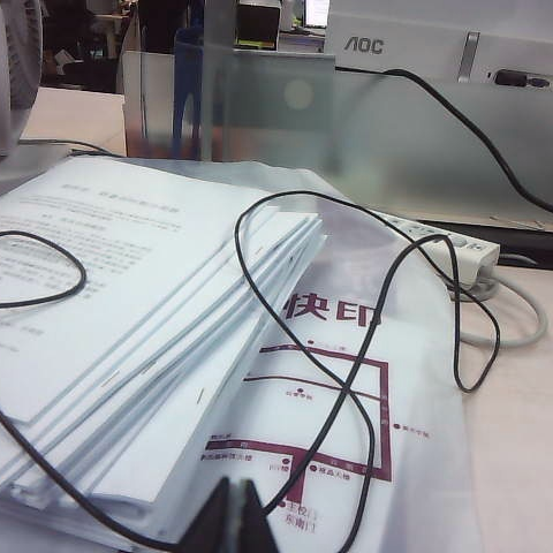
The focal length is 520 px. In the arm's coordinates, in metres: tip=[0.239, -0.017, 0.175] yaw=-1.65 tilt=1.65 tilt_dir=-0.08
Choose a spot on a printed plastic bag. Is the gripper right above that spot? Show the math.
Printed plastic bag: at (347, 403)
Spot straight below the gripper: below the image
Offset right in the image ≈ 0.048 m
Offset up in the image ≈ 0.179 m
Image right, in the arm's axes = (cos(yaw), sin(yaw)) = (cos(-1.65), sin(-1.65)) = (-0.079, -0.997)
Image up, in the arm's axes = (-sin(yaw), cos(yaw)) = (0.997, -0.079)
Move = offset right × image right + offset up × image up = 0.048 × (-0.079, -0.997) + 0.179 × (0.997, -0.079) = (0.175, -0.062) m
Goal = tip + move = (0.239, -0.017) + (0.175, -0.062) = (0.414, -0.079) m
Distance to move = √(0.175² + (-0.062)²) = 0.186 m
Lined up (within 0.02 m)? 0.186 ≥ 0.02, so no
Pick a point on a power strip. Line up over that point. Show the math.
Power strip: at (462, 247)
Spot straight below the gripper: below the image
Offset right in the image ≈ 0.174 m
Offset up in the image ≈ 0.390 m
Image right, in the arm's axes = (cos(yaw), sin(yaw)) = (cos(-1.65), sin(-1.65)) = (-0.079, -0.997)
Image up, in the arm's axes = (-sin(yaw), cos(yaw)) = (0.997, -0.079)
Move = offset right × image right + offset up × image up = 0.174 × (-0.079, -0.997) + 0.390 × (0.997, -0.079) = (0.375, -0.204) m
Goal = tip + move = (0.239, -0.017) + (0.375, -0.204) = (0.614, -0.221) m
Distance to move = √(0.375² + (-0.204)²) = 0.427 m
Lined up before the move (within 0.02 m)? 0.427 ≥ 0.02, so no
